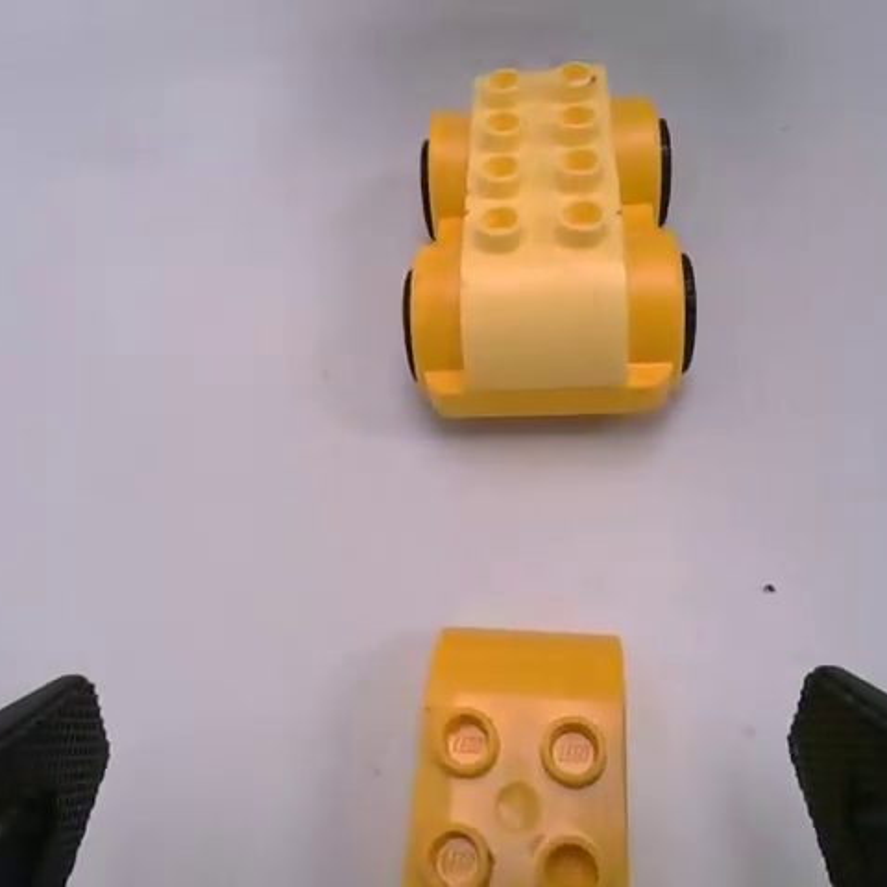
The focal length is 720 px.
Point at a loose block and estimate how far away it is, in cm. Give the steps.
Position in the image: (518, 741)
Edges: (420, 757), (625, 757)
Size in the image = 625 - 420 = 205 px
Real size ≈ 3.0 cm
Depth = focal length · real size / size in the image = 720 · 3.0 / 205 = 10.5 cm
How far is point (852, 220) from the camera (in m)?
0.183
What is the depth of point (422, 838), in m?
0.101
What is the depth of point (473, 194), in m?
0.152
